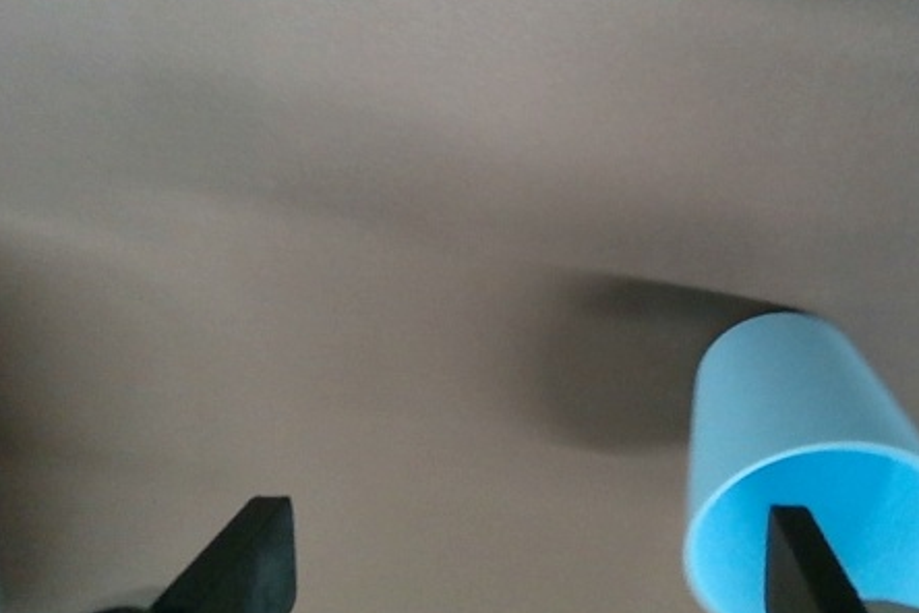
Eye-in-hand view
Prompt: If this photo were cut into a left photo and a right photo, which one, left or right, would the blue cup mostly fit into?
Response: right

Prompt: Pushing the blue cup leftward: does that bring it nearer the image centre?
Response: yes

